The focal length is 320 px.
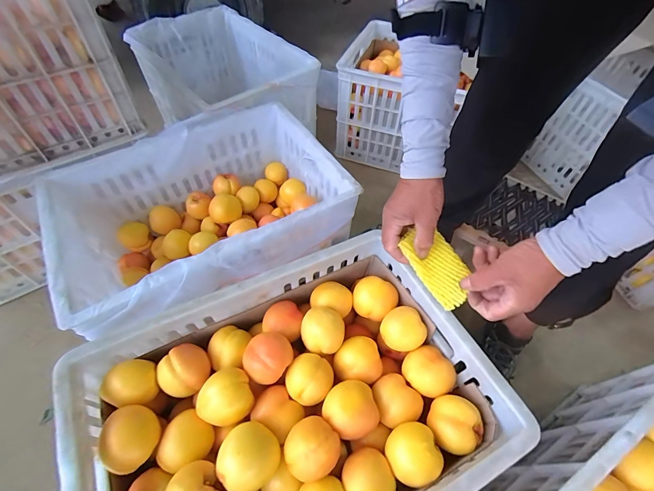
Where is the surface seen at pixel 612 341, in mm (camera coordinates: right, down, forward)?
(688, 230, 779)

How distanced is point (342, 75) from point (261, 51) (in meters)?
0.32

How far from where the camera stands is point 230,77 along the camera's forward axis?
1.19m

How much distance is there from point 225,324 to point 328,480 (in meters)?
0.26

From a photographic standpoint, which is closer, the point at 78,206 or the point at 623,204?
the point at 623,204

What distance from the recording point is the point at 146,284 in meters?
0.47

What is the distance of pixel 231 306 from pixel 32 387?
55.3cm

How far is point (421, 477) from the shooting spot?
1.263 ft

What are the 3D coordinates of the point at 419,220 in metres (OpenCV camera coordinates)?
(0.106, -0.029, 0.370)

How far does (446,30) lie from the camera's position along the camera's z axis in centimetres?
31.8

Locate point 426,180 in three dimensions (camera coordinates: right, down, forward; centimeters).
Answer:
(11.1, -7.2, 35.9)

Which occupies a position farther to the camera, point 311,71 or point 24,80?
point 311,71

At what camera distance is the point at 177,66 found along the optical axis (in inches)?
40.67

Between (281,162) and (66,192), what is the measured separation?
17.82 inches

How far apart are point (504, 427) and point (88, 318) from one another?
57.4 centimetres

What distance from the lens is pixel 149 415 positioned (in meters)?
0.41

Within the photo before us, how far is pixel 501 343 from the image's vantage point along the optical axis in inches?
25.34

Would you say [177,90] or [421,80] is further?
[177,90]

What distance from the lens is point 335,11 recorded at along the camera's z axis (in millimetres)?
1840

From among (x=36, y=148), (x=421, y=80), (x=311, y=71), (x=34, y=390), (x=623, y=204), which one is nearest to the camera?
(x=623, y=204)

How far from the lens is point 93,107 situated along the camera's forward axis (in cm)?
60.7

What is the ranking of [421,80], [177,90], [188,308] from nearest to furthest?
[421,80] < [188,308] < [177,90]

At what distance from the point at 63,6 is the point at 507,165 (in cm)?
74.6
